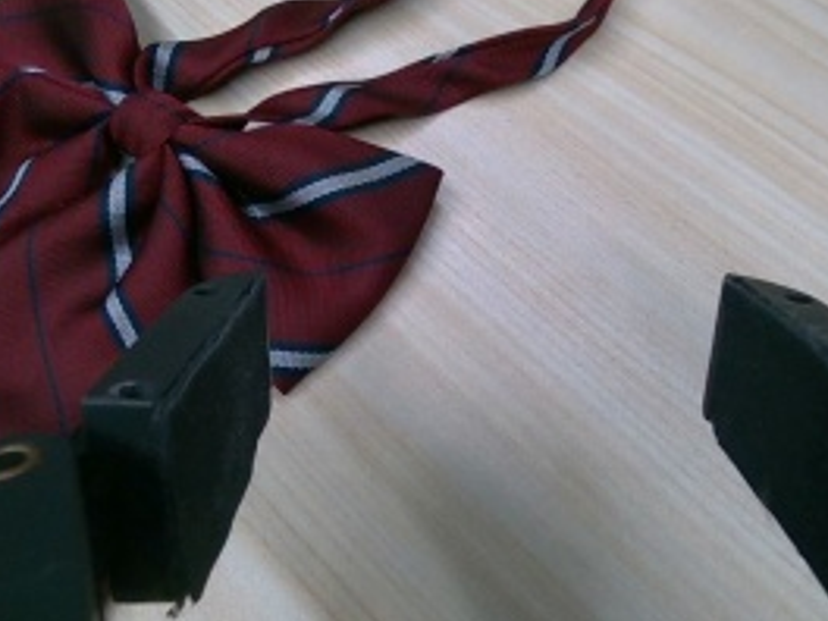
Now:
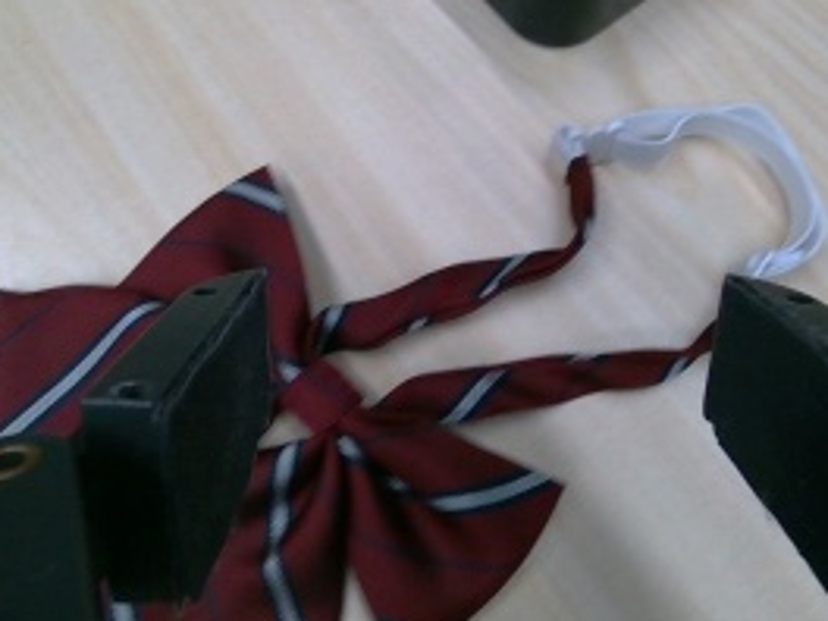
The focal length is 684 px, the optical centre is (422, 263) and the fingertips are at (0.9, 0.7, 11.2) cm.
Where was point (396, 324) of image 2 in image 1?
[236, 56]
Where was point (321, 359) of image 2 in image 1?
[158, 92]
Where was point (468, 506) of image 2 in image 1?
[335, 189]
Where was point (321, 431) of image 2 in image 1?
[155, 147]
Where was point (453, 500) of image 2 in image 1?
[315, 186]
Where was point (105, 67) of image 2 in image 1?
out of view
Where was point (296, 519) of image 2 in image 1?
[139, 247]
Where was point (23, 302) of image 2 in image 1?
out of view
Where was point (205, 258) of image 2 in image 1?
[24, 31]
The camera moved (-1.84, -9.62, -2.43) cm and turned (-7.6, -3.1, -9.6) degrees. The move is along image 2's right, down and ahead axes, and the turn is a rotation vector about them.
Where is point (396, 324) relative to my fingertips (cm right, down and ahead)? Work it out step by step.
Match in image 1: (236, 56)
Lens distortion: small
With the camera's turn undone = (236, 56) rotated by (7.6, 3.1, 9.6) degrees = (312, -71)
Disparity in y = -71 - 324 = -395 px
Pixels from centre = -71 - 263 = -334 px
Depth = (focal length * move down - pixels from centre * move ahead) / disparity = (684 * (-9.62) - (-334) * (-2.43)) / (-395) = (-6580.08 - 811.62) / (-395) = -7391.7 / (-395) = 18.7 cm
Right of the camera = (x - centre x) * depth / focal length = (396 - 422) * 18.7 / 684 = -0.7 cm
Down from the camera = (y - centre y) * depth / focal length = (324 - 263) * 18.7 / 684 = 1.7 cm
Offset = (right, down, depth) - fingertips = (-0.7, 1.7, 18.7) - (0.9, 0.7, 11.2) = (-1.6, 1.0, 7.5) cm
Would closing now pinch that exact spot? no
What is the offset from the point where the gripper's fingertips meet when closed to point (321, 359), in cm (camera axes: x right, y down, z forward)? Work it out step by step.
Match in image 1: (158, 92)
Lens distortion: small
With the camera's turn undone = (158, 92) rotated by (7.6, 3.1, 9.6) degrees = (229, -44)
Disparity in y = -44 - 359 = -403 px
Pixels from centre = -44 - 263 = -307 px
Depth = (focal length * move down - pixels from centre * move ahead) / disparity = (684 * (-9.62) - (-307) * (-2.43)) / (-403) = (-6580.08 - 746.01) / (-403) = -7326.09 / (-403) = 18.2 cm
Right of the camera = (x - centre x) * depth / focal length = (321 - 422) * 18.2 / 684 = -2.7 cm
Down from the camera = (y - centre y) * depth / focal length = (359 - 263) * 18.2 / 684 = 2.6 cm
Offset = (right, down, depth) - fingertips = (-2.7, 2.6, 18.2) - (0.9, 0.7, 11.2) = (-3.6, 1.9, 7.0) cm
Would closing now pinch that exact spot? no
